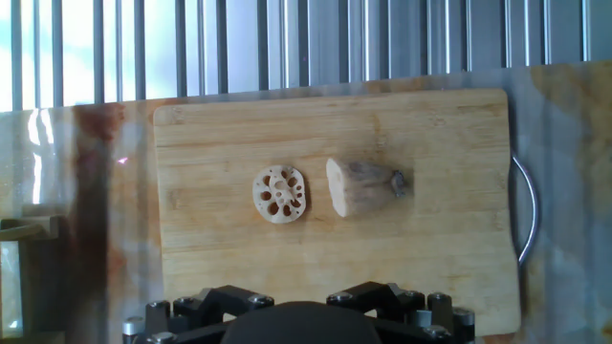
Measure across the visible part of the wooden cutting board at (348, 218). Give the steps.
Actual size ≈ 32.8 cm
Edges: (162, 228), (507, 210)
Apparent size = √((507 − 162)² + (228 − 210)²) = 345 px
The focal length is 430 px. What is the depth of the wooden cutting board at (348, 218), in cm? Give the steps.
Depth = focal length × actual size / apparent size = 430 × 32.8 / 345 = 40.9 cm
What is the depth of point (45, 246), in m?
0.422
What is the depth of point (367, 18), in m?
0.430
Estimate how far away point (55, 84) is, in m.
0.424
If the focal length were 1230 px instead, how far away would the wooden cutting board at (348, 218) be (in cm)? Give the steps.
Depth = focal length × actual size / apparent size = 1230 × 32.8 / 345 = 116.9 cm
